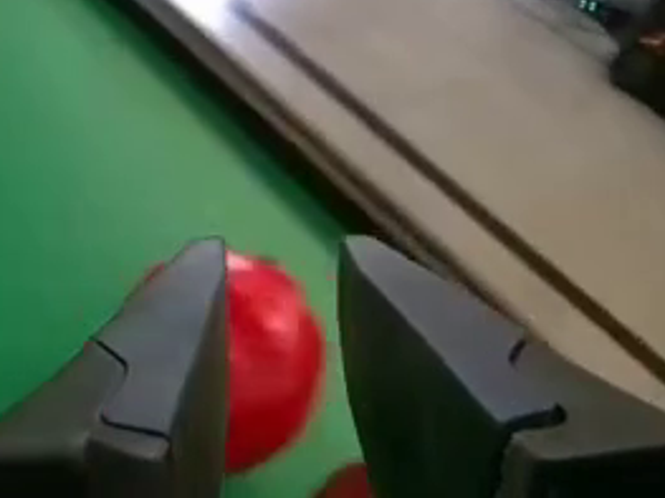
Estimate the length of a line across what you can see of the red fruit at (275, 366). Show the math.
True size ≈ 5.7 cm
Opposite edges: (275, 264), (275, 453)
Size in the image = 453 − 264 = 189 px
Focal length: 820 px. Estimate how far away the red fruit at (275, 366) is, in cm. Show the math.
Depth = focal length × true size / size in the image = 820 × 5.7 / 189 = 24.7 cm
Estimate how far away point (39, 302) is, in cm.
30.2
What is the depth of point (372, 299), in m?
0.087
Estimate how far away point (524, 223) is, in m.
1.967
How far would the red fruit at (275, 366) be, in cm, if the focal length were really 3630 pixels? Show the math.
Depth = focal length × true size / size in the image = 3630 × 5.7 / 189 = 109.5 cm
